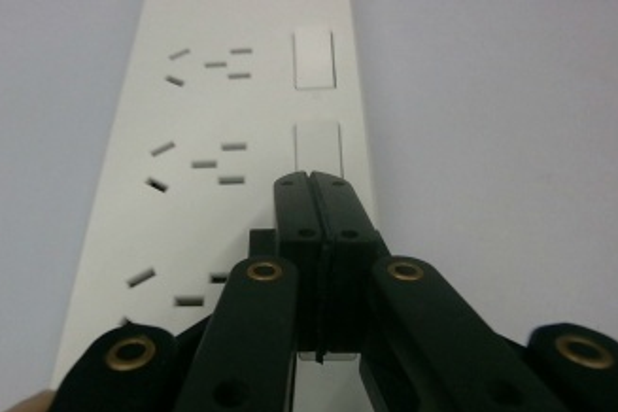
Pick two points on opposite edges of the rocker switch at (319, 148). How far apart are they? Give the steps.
Real span ≈ 1.4 cm
Edges: (295, 148), (341, 148)
Span in pixels = 341 − 295 = 46 px
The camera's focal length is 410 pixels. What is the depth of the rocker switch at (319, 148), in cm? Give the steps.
Distance from the camera = focal length × real span / span in pixels = 410 × 1.4 / 46 = 12.5 cm
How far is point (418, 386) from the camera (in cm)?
6.1
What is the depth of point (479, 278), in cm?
13.0
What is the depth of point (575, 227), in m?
0.135
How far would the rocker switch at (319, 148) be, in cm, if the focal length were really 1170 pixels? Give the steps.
Distance from the camera = focal length × real span / span in pixels = 1170 × 1.4 / 46 = 35.6 cm
